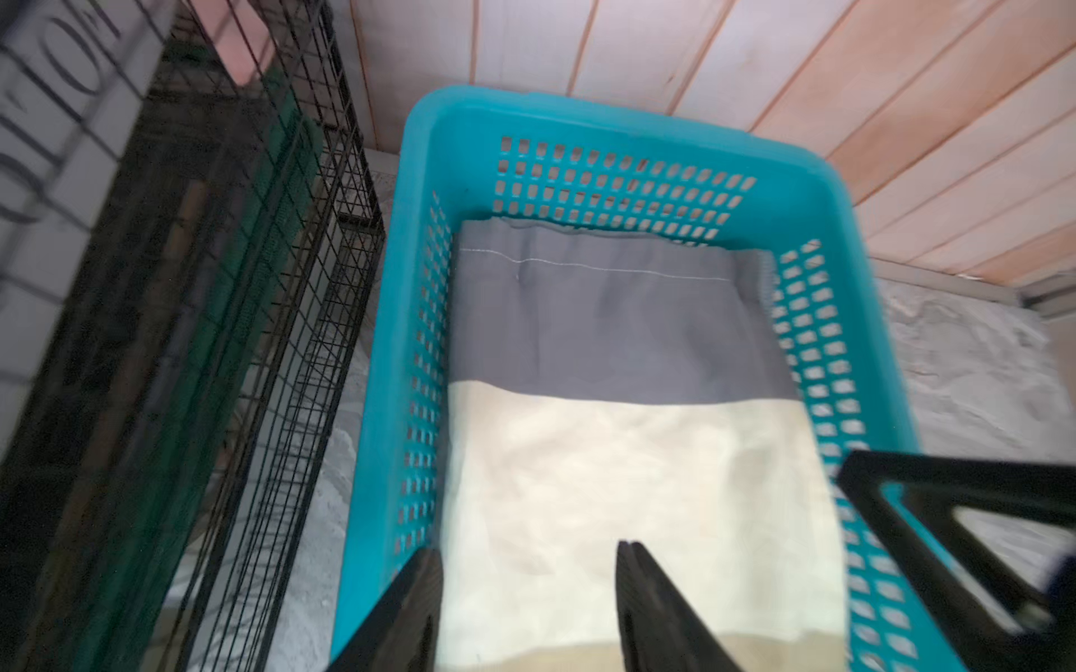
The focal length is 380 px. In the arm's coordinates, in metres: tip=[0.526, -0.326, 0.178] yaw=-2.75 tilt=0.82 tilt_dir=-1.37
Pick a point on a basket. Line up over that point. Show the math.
Basket: at (539, 157)
Spot straight below the gripper: (495, 520)
Gap right in the image: about 0.017 m
Gap up in the image: about 0.174 m
Image right, in the arm's axes = (cos(yaw), sin(yaw)) = (cos(-2.75), sin(-2.75)) = (-0.924, -0.382)
Image up, in the arm's axes = (-sin(yaw), cos(yaw)) = (0.382, -0.924)
Move = gap right * image right + gap up * image up = 0.017 * (-0.924, -0.382) + 0.174 * (0.382, -0.924) = (0.051, -0.167) m
Target = tip + move = (0.526, -0.326) + (0.051, -0.167) = (0.577, -0.493) m
Length of the move = sqrt(0.051^2 + (-0.167)^2) = 0.175 m
Already lined up (within 0.02 m)? 0.175 >= 0.02, so no
